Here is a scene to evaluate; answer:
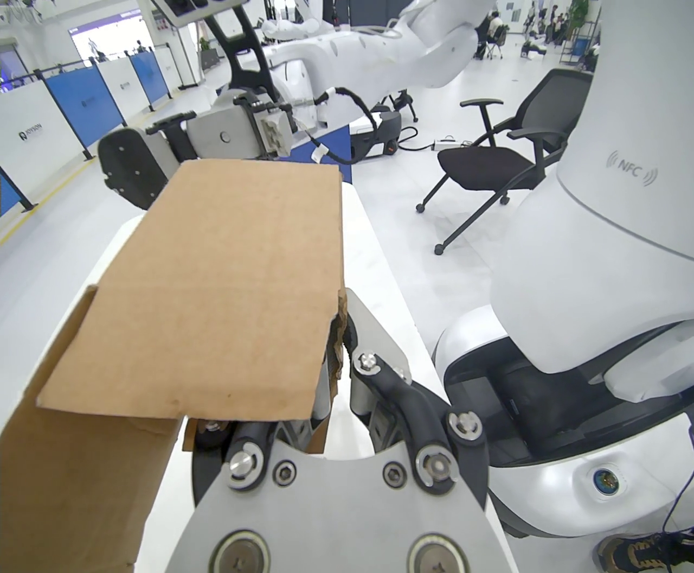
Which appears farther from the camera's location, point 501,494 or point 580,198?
point 501,494

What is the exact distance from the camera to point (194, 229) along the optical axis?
9.3 cm

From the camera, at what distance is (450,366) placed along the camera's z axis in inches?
28.14

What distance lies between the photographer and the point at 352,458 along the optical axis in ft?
0.874

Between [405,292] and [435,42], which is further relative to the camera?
[405,292]

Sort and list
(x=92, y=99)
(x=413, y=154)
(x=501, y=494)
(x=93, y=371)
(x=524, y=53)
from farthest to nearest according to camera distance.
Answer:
(x=524, y=53)
(x=92, y=99)
(x=413, y=154)
(x=501, y=494)
(x=93, y=371)

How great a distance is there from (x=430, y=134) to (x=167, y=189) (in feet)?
10.761

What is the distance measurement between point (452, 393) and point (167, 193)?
0.799m

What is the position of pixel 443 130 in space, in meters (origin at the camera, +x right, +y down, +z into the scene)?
(1.175, -1.805, 2.804)

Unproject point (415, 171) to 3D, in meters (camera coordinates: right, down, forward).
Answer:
(0.663, -1.047, 2.200)

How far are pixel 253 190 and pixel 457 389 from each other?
0.791 metres

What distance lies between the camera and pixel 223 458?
2.53 inches

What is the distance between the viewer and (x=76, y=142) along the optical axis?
125.01 inches

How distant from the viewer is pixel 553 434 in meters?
0.595

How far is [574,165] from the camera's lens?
221 millimetres

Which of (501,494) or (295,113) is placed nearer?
(295,113)

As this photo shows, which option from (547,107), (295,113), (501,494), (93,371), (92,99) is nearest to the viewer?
(93,371)

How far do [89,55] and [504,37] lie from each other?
7484 millimetres

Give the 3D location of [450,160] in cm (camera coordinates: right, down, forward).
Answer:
(59.7, -70.0, 134.5)

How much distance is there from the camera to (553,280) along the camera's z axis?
25.3cm

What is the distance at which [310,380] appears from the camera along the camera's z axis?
0.065 metres

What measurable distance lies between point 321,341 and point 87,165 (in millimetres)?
4886

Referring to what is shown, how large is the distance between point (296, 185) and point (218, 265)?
0.053 metres
